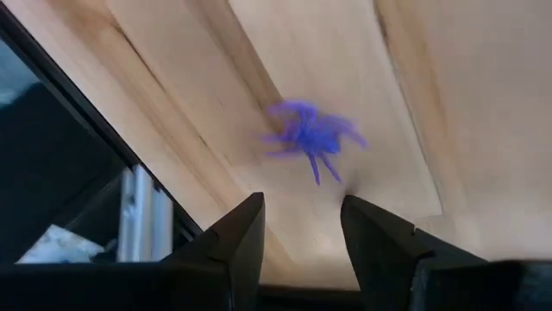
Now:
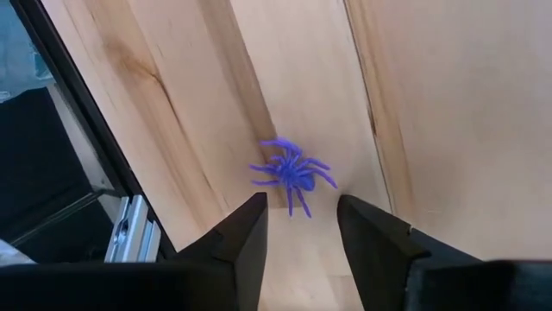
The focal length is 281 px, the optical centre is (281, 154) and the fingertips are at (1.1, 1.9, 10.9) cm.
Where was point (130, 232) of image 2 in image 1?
[139, 205]
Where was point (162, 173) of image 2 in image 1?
[153, 137]
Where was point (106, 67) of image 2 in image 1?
[60, 26]
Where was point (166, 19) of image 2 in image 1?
out of view
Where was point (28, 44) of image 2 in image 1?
out of view
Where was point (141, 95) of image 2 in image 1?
[101, 47]
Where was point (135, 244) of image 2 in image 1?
[147, 217]
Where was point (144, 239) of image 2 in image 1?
[155, 210]
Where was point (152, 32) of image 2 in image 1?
out of view
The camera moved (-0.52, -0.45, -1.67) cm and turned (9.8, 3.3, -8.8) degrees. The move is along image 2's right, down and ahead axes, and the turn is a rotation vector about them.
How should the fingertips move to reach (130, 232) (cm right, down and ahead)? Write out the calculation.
Match in image 1: (139, 205)
Lens distortion: small
Without the rotation = (139, 205) rotated by (-9.8, -3.3, 8.8) degrees = (101, 233)
Parallax in x = 101 - 130 = -29 px
Pixels from centre = 101 - 281 = -180 px
Depth = (focal length · move right - pixels from centre · move ahead) / parallax = (281 · (-0.52) - (-180) · (-1.67)) / (-29) = (-146.12 - 300.6) / (-29) = -446.72 / (-29) = 15.4 cm
Right of the camera = (x - centre x) · depth / focal length = (130 - 281) · 15.4 / 281 = -8.3 cm
Down from the camera = (y - centre y) · depth / focal length = (232 - 154) · 15.4 / 281 = 4.3 cm
Offset = (right, down, depth) - fingertips = (-8.3, 4.3, 15.4) - (1.1, 1.9, 10.9) = (-9.4, 2.4, 4.5) cm
If I closed now, would that point be between the fingertips? no
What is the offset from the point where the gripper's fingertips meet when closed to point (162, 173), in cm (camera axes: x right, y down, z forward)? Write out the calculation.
Match in image 1: (153, 137)
Lens distortion: small
Without the rotation = (153, 137) rotated by (-9.8, -3.3, 8.8) degrees = (134, 164)
Parallax in x = 134 - 162 = -28 px
Pixels from centre = 134 - 281 = -147 px
Depth = (focal length · move right - pixels from centre · move ahead) / parallax = (281 · (-0.52) - (-147) · (-1.67)) / (-28) = (-146.12 - 245.49) / (-28) = -391.61 / (-28) = 14.0 cm
Right of the camera = (x - centre x) · depth / focal length = (162 - 281) · 14.0 / 281 = -5.9 cm
Down from the camera = (y - centre y) · depth / focal length = (173 - 154) · 14.0 / 281 = 0.9 cm
Offset = (right, down, depth) - fingertips = (-5.9, 0.9, 14.0) - (1.1, 1.9, 10.9) = (-7.0, -1.0, 3.1) cm
If I closed now, would that point be between the fingertips? no
